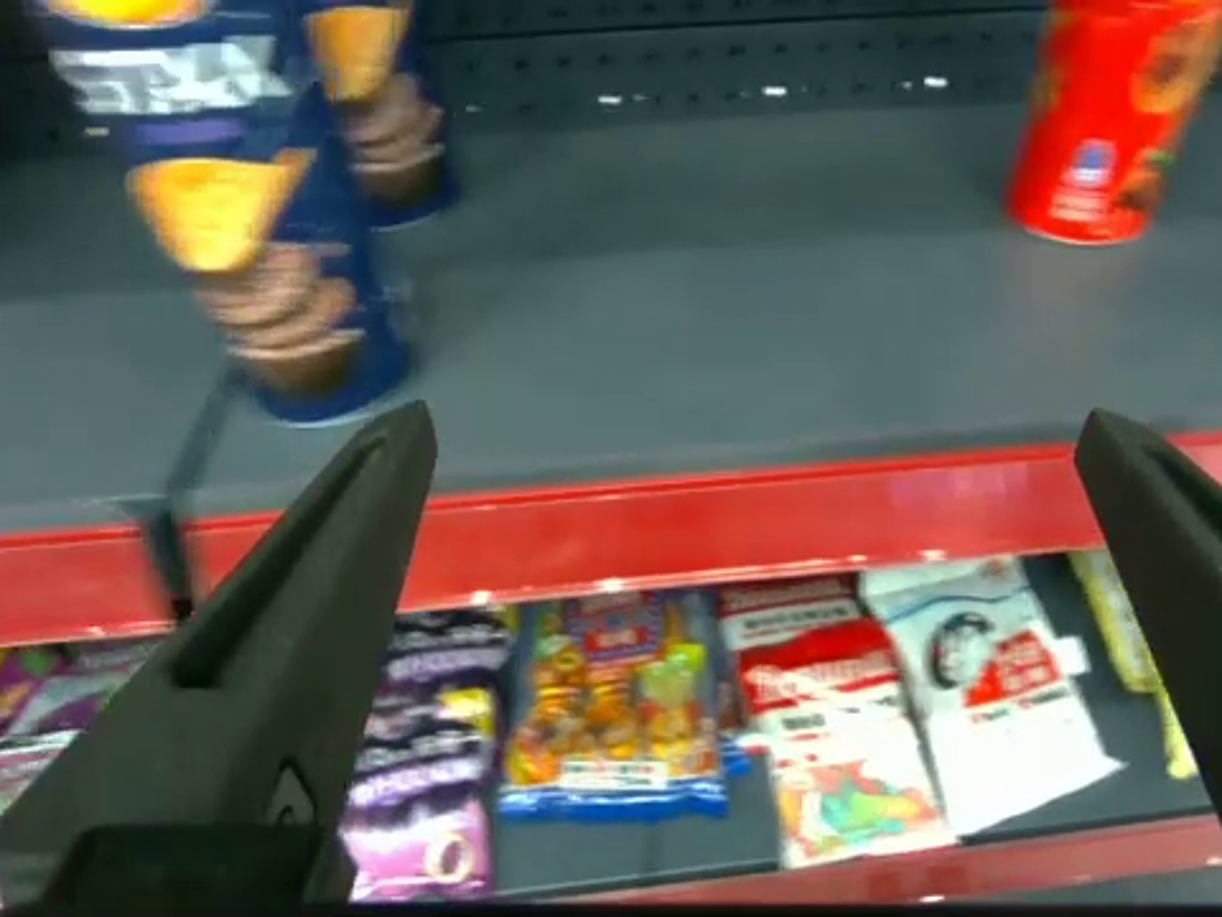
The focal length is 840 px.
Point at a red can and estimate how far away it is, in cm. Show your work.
Location: (1126, 49)
Opposite edges: (1032, 91), (1182, 129)
Span in the image = √((1182 - 1032)² + (129 - 91)²) = 155 px
Physical span ≈ 6.6 cm
Distance = focal length · physical span / span in the image = 840 · 6.6 / 155 = 35.8 cm
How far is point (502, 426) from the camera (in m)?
0.306
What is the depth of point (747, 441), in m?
0.299
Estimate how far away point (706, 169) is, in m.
0.458
